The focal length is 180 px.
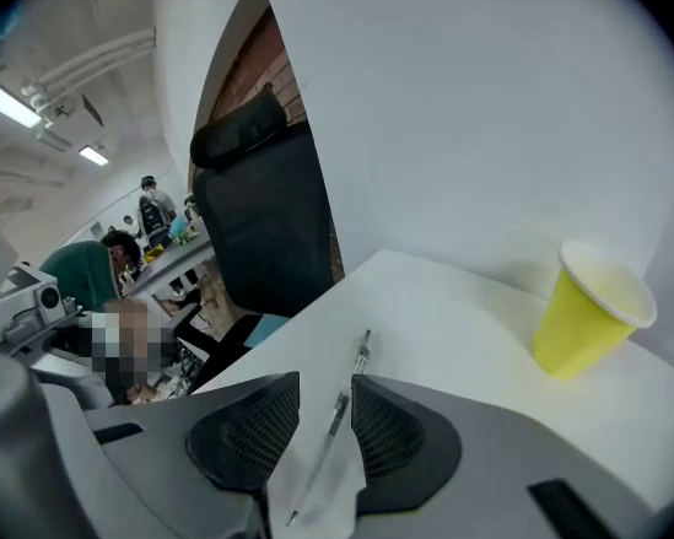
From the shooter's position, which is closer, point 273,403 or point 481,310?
point 273,403

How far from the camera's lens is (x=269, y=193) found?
0.48m

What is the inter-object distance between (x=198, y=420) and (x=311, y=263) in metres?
0.50

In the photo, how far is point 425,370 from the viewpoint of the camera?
128 millimetres

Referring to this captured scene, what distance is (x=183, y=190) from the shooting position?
2865 millimetres

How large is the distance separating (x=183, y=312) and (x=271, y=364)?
1.703 ft

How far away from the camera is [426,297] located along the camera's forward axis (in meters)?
0.19

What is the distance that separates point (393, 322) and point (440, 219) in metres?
0.13

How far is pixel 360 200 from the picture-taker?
0.27 m

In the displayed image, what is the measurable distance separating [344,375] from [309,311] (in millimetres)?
92

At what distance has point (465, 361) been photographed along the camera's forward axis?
125 mm

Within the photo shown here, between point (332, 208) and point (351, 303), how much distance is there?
19.4 centimetres

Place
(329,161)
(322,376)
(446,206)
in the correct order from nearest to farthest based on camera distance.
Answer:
(322,376) < (446,206) < (329,161)

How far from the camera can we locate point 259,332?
1.950 ft

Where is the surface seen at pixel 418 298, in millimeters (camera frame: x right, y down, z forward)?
(90, 32, 194)

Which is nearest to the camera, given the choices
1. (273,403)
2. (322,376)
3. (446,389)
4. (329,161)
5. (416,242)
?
(273,403)

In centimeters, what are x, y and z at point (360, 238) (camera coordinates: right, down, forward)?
(4.0, -5.3, 31.4)

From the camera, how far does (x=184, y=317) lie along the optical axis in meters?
0.44

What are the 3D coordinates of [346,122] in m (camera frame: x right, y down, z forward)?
(0.015, -0.197, 0.212)

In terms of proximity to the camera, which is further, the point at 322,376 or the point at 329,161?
the point at 329,161

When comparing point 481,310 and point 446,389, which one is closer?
point 446,389

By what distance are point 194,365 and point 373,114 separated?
1.57 m

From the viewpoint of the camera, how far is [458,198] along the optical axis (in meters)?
0.17
